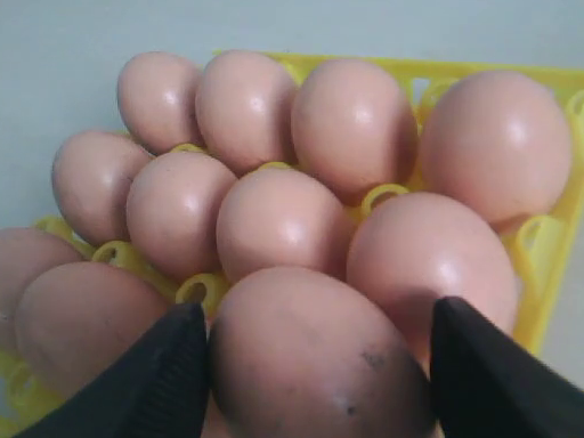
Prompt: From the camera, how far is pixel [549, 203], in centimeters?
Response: Around 15.5 cm

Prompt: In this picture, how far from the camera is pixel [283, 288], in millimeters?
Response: Around 115 mm

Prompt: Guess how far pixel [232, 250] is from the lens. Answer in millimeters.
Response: Around 164 mm

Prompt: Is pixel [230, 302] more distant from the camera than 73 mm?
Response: Yes

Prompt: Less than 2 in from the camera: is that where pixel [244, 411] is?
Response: No

